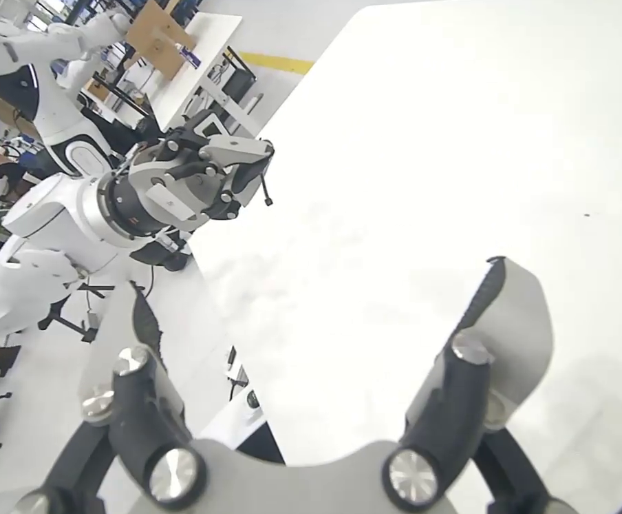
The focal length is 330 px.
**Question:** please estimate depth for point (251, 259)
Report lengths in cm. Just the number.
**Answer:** 49.7

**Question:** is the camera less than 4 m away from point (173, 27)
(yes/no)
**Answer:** yes

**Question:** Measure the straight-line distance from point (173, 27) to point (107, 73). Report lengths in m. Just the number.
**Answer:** 1.050

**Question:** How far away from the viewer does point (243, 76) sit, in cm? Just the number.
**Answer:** 240.9

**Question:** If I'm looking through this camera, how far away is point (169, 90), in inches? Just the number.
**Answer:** 61.4

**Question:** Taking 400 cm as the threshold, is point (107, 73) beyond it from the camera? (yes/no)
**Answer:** no

